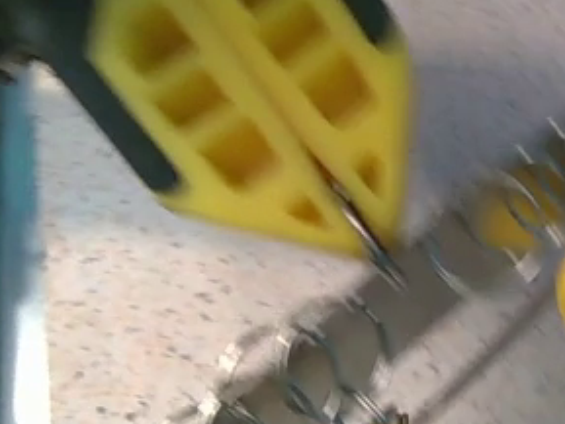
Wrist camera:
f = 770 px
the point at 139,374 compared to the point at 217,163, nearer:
The point at 217,163
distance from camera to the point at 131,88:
12.8cm
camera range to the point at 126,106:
12.9cm
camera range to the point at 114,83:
12.8cm
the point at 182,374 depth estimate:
32.1cm
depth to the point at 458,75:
39.9cm
